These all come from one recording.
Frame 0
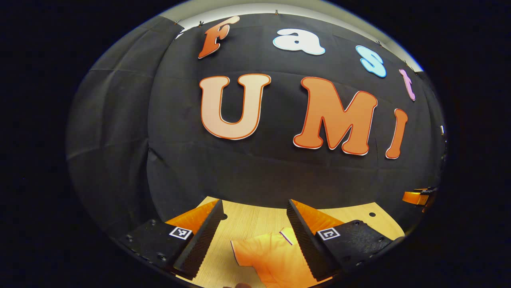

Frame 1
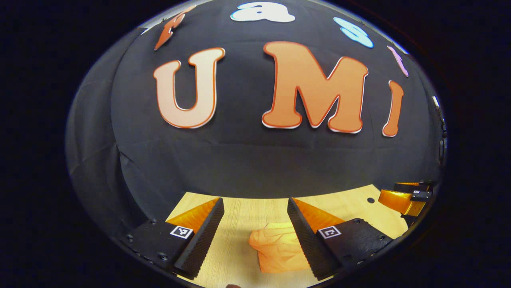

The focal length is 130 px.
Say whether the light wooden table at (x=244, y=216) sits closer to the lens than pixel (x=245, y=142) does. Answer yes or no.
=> no
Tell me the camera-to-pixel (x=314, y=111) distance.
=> 12.6 inches
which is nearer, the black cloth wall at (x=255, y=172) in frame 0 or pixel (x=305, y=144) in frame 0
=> pixel (x=305, y=144) in frame 0
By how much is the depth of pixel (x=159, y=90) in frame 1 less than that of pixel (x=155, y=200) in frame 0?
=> 6.7 inches
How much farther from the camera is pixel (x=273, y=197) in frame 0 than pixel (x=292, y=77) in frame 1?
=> 10.9 inches
